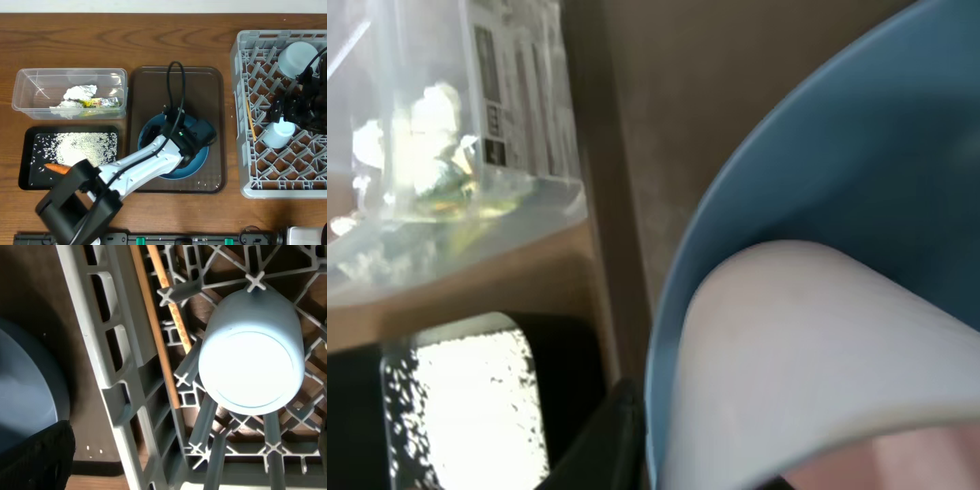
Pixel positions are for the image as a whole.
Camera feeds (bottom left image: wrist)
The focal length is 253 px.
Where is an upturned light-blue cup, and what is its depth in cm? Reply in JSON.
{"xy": [251, 350], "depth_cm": 13.0}
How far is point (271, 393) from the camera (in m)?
0.14
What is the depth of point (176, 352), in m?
0.25
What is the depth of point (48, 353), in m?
0.28
